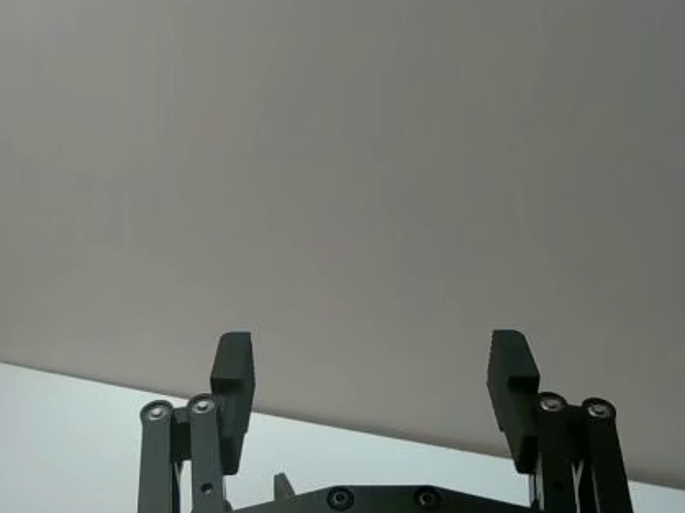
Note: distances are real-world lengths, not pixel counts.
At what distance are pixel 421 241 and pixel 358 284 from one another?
63 millimetres

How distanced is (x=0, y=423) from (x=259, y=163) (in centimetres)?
45.3

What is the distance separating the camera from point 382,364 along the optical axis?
45.1cm

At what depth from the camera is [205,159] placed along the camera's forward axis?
1.496ft

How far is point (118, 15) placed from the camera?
0.439 meters

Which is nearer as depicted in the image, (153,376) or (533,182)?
(533,182)

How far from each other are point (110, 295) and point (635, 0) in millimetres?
511

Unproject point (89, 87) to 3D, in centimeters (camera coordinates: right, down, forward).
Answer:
(-19.8, -13.2, 49.2)

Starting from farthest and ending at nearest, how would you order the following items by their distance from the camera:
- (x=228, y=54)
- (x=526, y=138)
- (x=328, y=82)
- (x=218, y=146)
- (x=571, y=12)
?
(x=218, y=146) > (x=228, y=54) > (x=328, y=82) > (x=526, y=138) > (x=571, y=12)

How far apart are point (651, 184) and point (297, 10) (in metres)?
0.209

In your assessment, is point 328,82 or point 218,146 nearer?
point 328,82

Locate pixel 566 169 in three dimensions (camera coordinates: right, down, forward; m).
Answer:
(0.110, -0.043, 0.318)

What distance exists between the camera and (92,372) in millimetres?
708

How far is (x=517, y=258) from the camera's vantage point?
0.356 metres

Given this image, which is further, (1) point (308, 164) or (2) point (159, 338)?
(2) point (159, 338)

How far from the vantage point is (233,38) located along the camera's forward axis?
15.50 inches

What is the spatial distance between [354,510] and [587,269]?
9.98 inches

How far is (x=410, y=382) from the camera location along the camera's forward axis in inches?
17.53

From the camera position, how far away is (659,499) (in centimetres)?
36.0

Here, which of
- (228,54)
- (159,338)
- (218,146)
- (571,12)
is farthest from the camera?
(159,338)

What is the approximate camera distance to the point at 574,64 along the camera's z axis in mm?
292

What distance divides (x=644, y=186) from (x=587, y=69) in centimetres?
6.1

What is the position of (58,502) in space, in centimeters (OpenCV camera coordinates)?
(-22.5, 19.4, 51.3)
